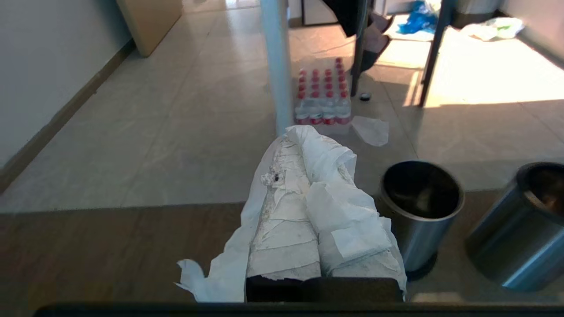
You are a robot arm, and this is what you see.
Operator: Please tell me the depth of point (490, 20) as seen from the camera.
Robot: 187.8 centimetres or so.
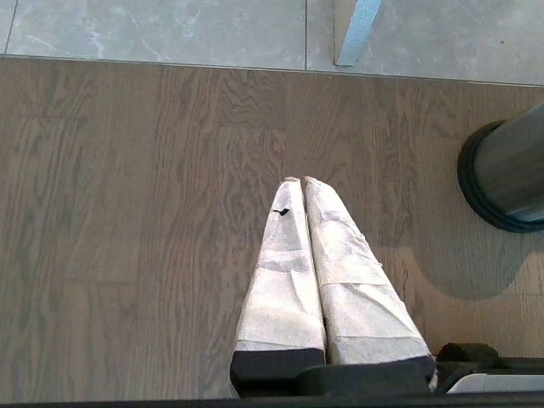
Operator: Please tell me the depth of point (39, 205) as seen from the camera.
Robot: 66.1 centimetres or so.
